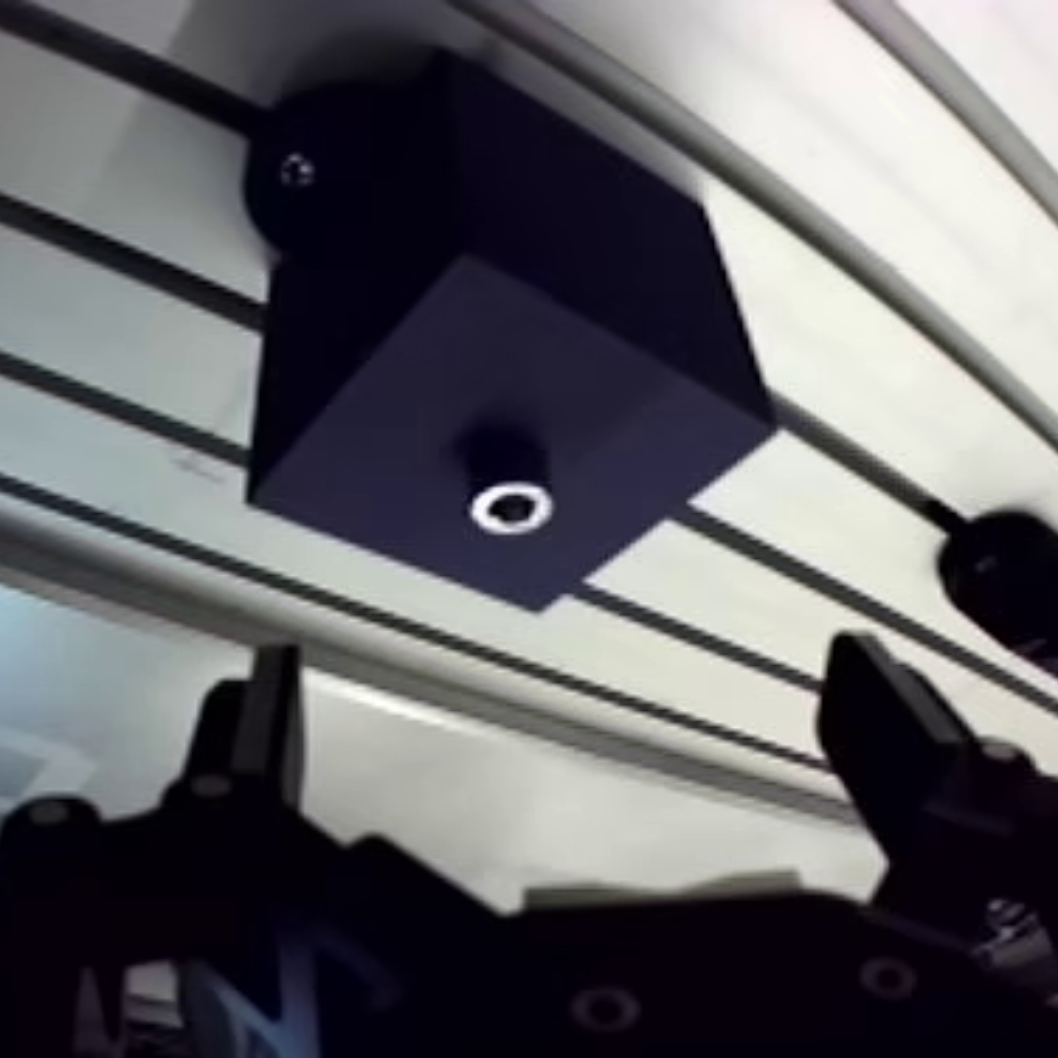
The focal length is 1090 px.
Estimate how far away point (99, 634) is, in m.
0.360
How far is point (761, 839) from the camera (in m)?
0.528
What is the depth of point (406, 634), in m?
0.385
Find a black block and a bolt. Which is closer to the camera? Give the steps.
Black block: at (485, 308), depth: about 17.2 cm
Bolt: at (513, 507), depth: about 20.3 cm
Compare the depths: 17.2 < 20.3
Answer: black block
